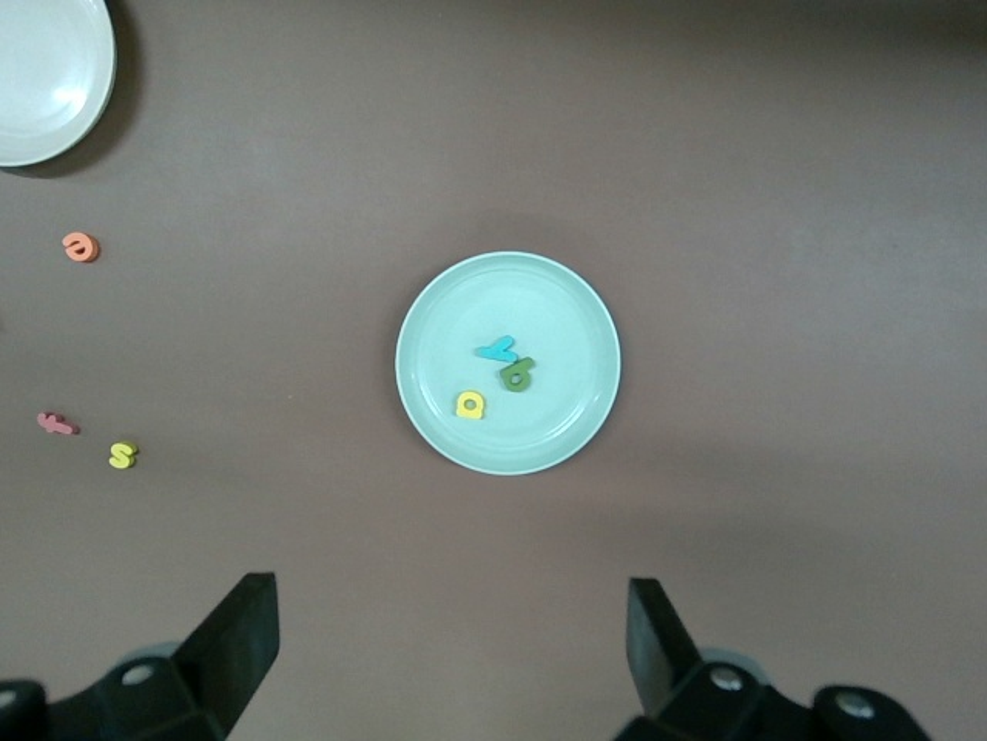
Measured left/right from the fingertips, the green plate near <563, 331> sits 7cm right.
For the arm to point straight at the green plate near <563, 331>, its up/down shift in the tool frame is 5cm up.
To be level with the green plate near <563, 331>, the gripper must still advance 38cm.
